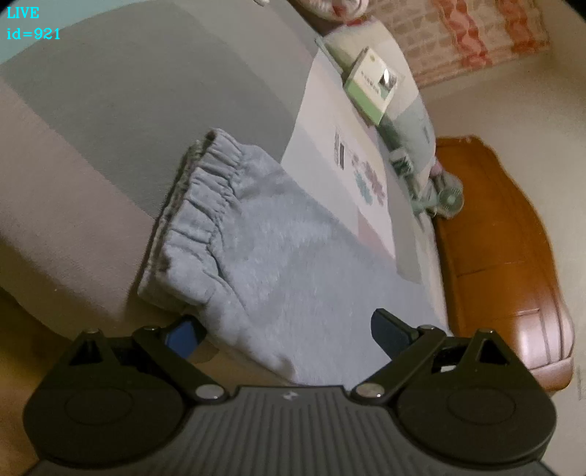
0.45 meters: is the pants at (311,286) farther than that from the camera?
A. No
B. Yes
A.
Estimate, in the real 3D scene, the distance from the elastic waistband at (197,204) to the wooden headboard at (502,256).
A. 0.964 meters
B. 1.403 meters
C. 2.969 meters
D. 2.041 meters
B.
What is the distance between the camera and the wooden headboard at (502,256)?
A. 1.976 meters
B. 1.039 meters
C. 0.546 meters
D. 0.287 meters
B.
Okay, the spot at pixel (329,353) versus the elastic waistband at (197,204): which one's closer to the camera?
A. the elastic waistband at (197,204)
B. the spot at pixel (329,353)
A.
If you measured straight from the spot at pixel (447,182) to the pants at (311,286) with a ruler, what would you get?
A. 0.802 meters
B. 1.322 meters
B.
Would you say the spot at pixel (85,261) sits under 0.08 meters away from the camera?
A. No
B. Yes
A.
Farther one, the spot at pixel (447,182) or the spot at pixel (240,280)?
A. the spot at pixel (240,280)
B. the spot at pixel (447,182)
B.
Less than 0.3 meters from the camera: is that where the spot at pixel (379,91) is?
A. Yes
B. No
B.
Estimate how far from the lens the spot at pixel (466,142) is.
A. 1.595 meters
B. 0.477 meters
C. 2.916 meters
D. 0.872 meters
A.
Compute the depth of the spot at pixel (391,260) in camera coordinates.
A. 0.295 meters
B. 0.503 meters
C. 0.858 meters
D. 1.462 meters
B.
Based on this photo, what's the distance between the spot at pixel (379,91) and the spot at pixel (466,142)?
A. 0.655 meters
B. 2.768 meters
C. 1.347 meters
C.
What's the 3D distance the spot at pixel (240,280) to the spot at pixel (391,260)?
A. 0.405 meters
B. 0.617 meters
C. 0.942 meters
A.
